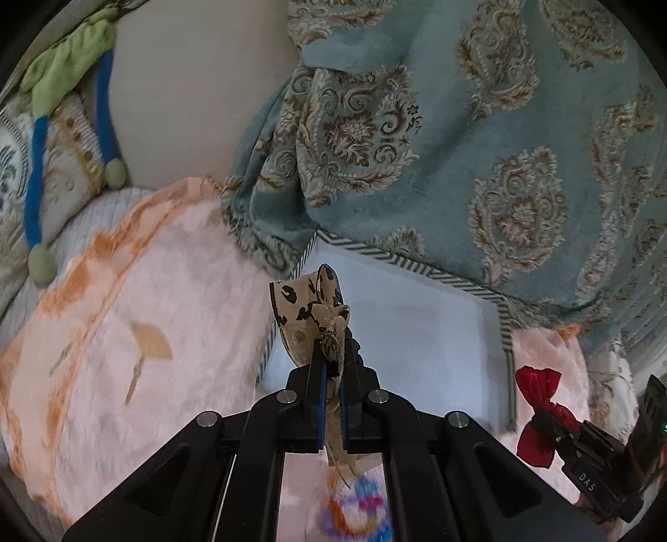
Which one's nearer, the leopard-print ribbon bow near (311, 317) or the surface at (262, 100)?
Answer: leopard-print ribbon bow near (311, 317)
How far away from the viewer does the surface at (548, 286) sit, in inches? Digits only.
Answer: 14.5
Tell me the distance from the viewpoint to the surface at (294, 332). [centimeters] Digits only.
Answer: 12.5
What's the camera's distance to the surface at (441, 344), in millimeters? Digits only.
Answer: 326
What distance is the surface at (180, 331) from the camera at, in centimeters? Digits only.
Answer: 26.0
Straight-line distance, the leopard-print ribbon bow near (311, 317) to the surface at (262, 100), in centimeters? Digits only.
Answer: 38.3
